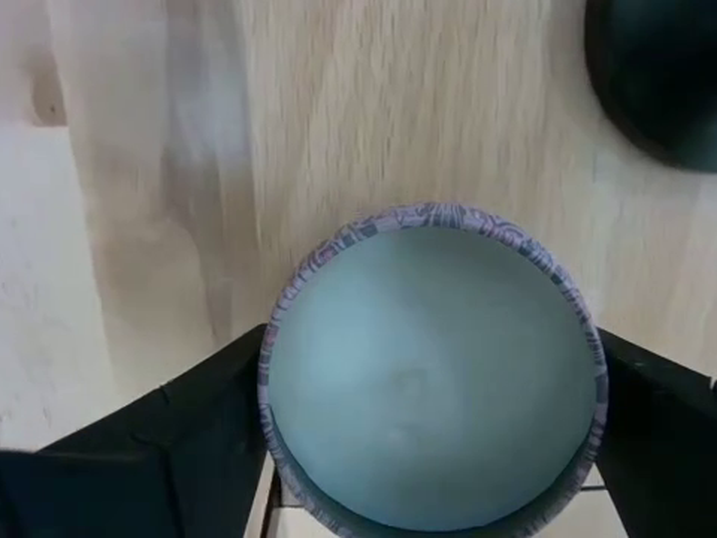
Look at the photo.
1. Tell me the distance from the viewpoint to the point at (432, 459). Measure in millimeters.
94
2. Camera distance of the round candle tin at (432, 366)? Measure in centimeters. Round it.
9
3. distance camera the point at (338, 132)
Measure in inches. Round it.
4
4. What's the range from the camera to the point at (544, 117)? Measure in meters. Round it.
0.11
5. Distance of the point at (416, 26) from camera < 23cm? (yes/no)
yes
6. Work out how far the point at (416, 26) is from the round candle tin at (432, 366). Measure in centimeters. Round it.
7
